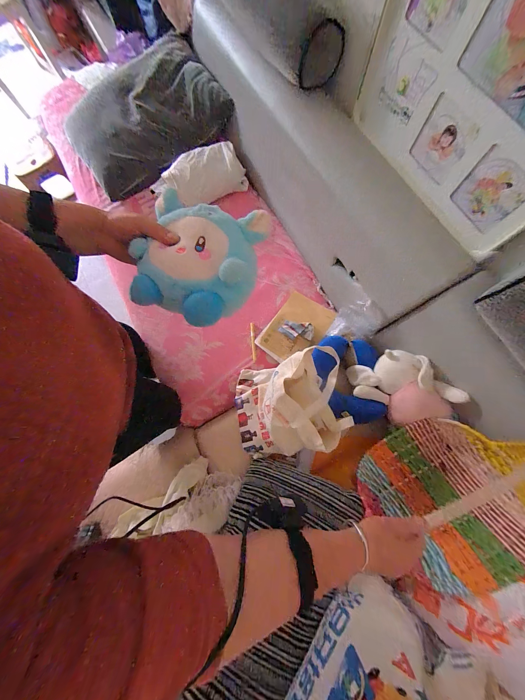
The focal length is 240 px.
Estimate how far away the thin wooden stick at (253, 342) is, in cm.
86.2
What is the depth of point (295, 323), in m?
0.846
